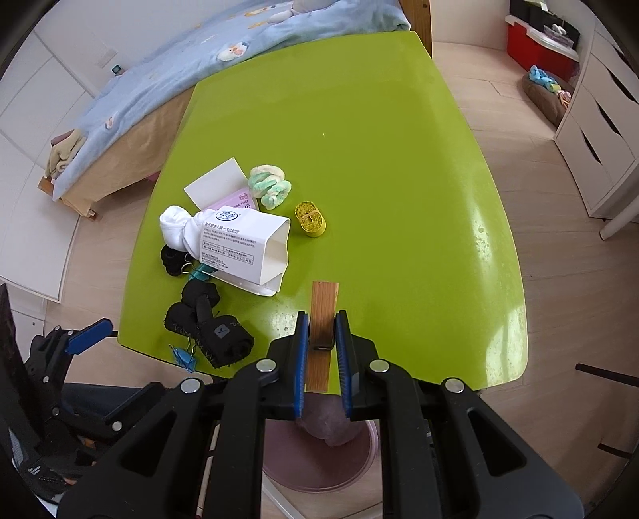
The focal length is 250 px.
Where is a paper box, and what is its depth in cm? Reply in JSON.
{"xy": [243, 244], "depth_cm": 16.7}
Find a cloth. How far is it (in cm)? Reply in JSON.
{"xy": [171, 72], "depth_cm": 45.6}
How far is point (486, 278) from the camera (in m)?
0.159
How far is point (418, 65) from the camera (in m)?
0.265
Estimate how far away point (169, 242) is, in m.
0.202
